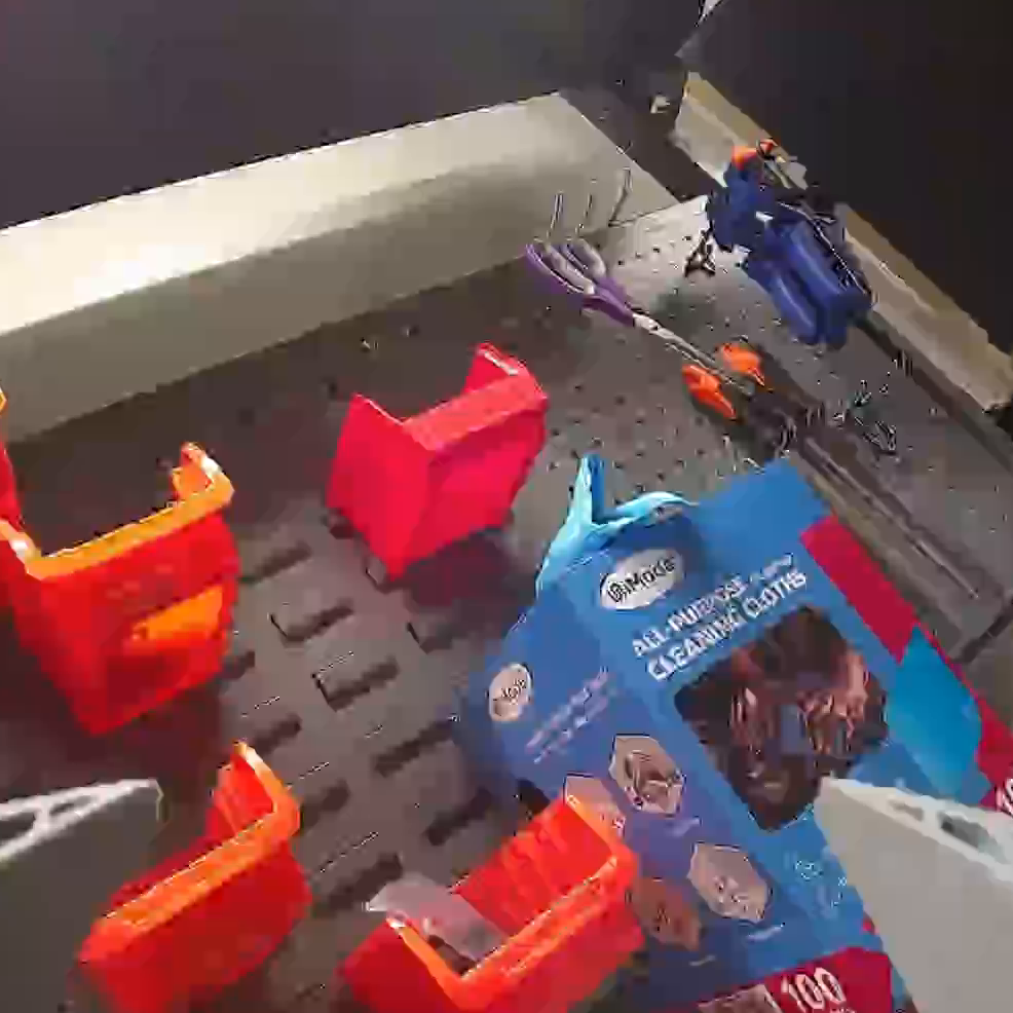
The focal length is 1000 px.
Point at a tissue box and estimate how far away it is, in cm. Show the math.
Location: (708, 669)
Endpoints: (600, 548), (893, 974)
Span in the image = √((893 - 600)² + (974 - 548)²) = 517 px
Physical span ≈ 22.3 cm
Distance from the camera = focal length × physical span / span in the image = 1000 × 22.3 / 517 = 43.1 cm
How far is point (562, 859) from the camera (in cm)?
46.4
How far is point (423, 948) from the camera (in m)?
0.39
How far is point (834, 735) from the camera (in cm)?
45.8
